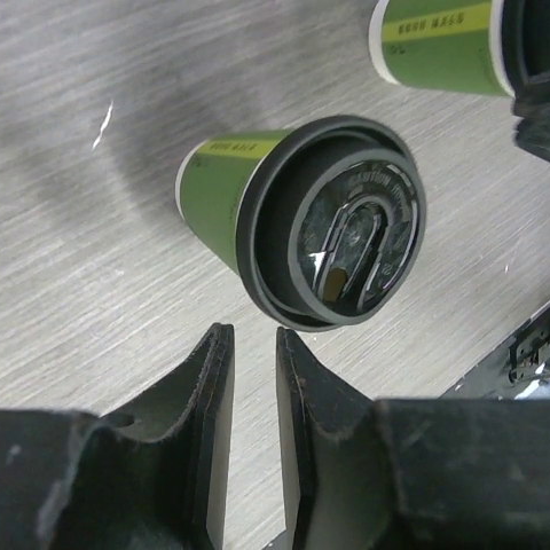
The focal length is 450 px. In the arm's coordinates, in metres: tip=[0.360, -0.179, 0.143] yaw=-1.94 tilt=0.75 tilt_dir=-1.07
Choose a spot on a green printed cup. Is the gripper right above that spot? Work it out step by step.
Green printed cup: at (431, 45)
Going straight down, the gripper lands at: (136, 245)
Offset right in the image ≈ 0.157 m
Offset up in the image ≈ 0.107 m
Image right, in the arm's axes = (cos(yaw), sin(yaw)) = (cos(-1.94), sin(-1.94)) = (-0.361, -0.933)
Image up, in the arm's axes = (-sin(yaw), cos(yaw)) = (0.933, -0.361)
Move = offset right * image right + offset up * image up = 0.157 * (-0.361, -0.933) + 0.107 * (0.933, -0.361) = (0.043, -0.185) m
New position = tip + move = (0.360, -0.179) + (0.043, -0.185) = (0.403, -0.364) m
Length of the move = sqrt(0.043^2 + (-0.185)^2) = 0.190 m
Lined up (within 0.02 m)? 0.190 >= 0.02, so no
